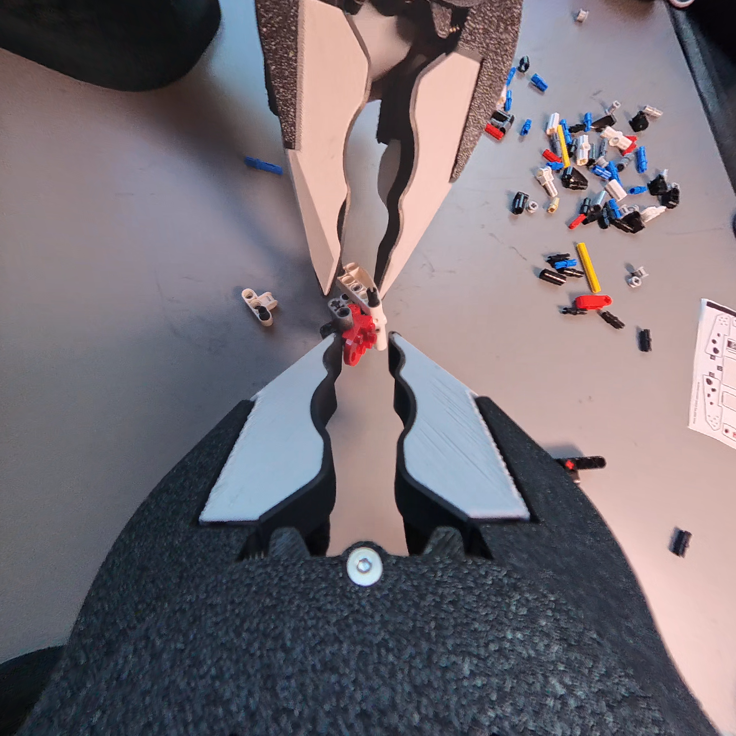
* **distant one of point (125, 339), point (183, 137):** point (183, 137)
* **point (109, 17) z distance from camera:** 19cm
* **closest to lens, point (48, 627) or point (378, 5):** point (378, 5)
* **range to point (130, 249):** 18cm
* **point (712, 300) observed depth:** 24cm
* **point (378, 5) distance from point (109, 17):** 20cm
